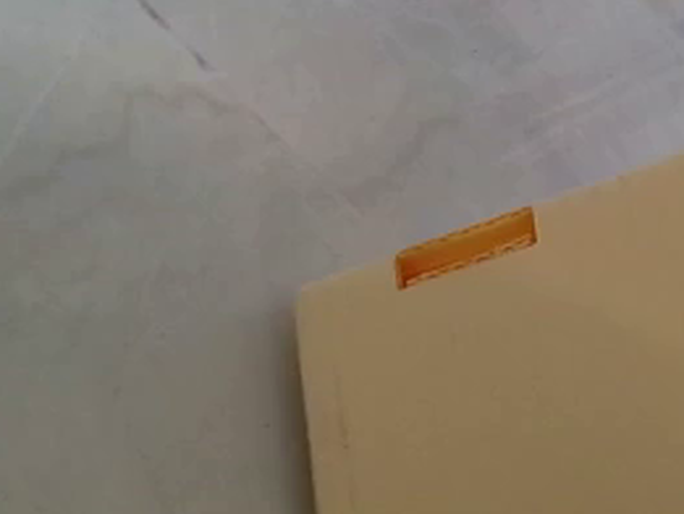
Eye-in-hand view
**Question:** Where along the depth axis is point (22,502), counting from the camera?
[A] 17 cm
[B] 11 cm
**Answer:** [B]

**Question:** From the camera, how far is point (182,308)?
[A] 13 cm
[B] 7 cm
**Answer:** [A]

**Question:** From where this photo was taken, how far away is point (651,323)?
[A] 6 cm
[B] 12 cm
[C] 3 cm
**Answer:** [B]

